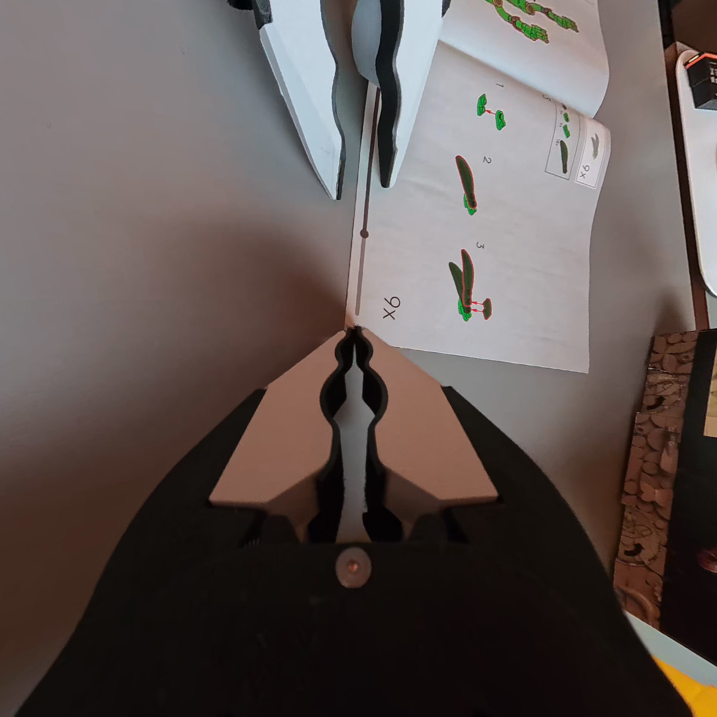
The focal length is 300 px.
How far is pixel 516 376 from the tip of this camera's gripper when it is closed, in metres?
0.11

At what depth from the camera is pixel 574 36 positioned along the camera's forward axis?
0.22 m

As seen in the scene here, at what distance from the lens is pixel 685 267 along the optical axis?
0.25 m

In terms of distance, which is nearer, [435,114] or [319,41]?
[319,41]

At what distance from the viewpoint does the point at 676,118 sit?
0.877 feet

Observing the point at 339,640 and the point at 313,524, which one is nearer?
the point at 339,640

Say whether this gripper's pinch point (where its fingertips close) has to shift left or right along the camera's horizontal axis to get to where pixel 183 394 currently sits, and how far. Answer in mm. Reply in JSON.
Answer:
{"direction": "left", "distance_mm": 75}

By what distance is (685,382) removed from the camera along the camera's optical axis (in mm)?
202

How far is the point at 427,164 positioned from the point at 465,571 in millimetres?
199

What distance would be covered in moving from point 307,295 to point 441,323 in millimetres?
78

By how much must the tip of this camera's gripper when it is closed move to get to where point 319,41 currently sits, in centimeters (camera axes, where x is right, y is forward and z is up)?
(-1.3, -4.2, 10.4)

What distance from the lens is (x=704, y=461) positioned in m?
0.18

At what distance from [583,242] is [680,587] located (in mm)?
218

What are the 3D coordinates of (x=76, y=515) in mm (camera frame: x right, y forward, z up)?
(-109, 116, -61)

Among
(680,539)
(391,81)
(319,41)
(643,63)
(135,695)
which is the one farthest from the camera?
(643,63)

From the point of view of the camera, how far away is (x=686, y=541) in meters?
0.17

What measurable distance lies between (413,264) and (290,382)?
110 millimetres

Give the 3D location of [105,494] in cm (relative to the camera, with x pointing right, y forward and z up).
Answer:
(-10.1, 12.0, -5.4)

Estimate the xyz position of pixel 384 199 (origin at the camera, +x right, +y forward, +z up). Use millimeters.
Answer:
(15, 169, 89)

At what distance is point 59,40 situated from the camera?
12.5cm

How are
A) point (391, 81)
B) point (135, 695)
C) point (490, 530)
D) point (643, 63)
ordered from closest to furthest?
point (135, 695)
point (490, 530)
point (391, 81)
point (643, 63)

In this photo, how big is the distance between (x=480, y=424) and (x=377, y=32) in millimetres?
176

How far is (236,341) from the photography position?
0.14m

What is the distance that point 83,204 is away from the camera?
4.89 inches

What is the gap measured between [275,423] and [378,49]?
164 millimetres

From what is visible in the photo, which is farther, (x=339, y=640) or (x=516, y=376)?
(x=516, y=376)

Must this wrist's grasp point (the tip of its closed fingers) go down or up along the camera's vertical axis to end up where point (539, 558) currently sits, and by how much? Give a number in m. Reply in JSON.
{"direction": "down", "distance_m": 0.050}
